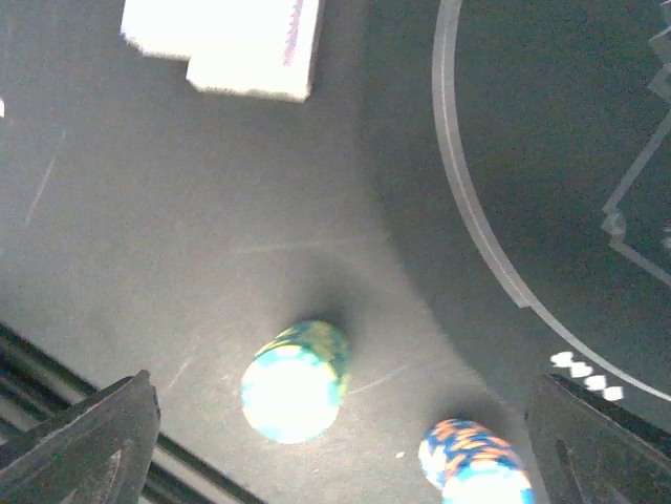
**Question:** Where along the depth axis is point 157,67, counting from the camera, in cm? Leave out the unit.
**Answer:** 24.2

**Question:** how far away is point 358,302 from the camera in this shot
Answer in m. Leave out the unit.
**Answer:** 0.234

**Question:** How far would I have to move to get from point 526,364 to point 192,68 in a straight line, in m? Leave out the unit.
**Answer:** 0.244

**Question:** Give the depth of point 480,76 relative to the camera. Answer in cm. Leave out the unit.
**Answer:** 22.9

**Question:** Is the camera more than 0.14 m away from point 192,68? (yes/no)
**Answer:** yes

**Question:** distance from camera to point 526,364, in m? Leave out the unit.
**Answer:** 0.225

